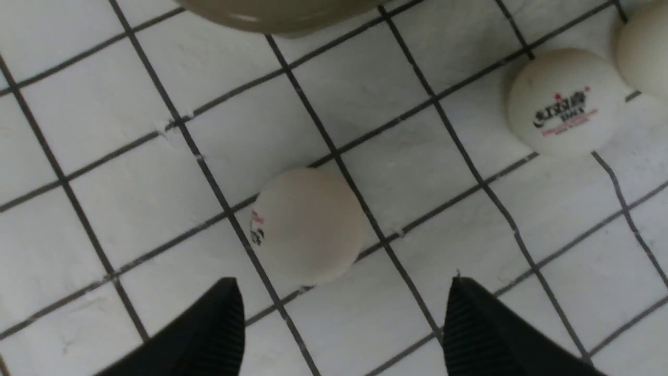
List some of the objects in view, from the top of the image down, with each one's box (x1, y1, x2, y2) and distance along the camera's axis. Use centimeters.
white ping pong ball: [617, 0, 668, 101]; 18.6 cm
white ping pong ball: [508, 49, 624, 157]; 16.4 cm
white ping pong ball: [250, 168, 366, 286]; 15.1 cm

